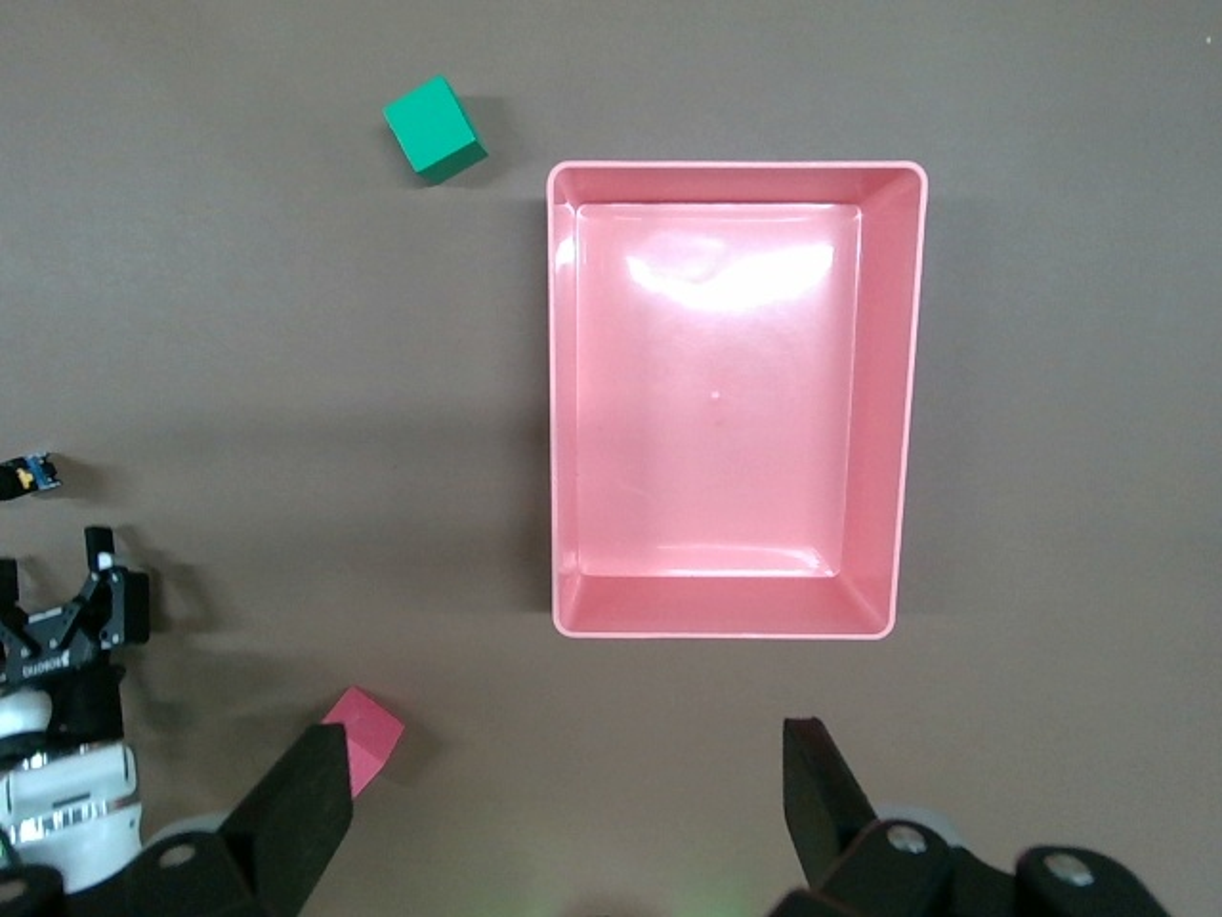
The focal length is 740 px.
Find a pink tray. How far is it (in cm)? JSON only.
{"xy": [736, 297], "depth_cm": 57.2}
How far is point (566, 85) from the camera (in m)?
0.545
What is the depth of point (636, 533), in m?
0.614
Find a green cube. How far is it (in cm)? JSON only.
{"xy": [430, 125], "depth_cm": 50.8}
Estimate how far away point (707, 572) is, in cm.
61.8
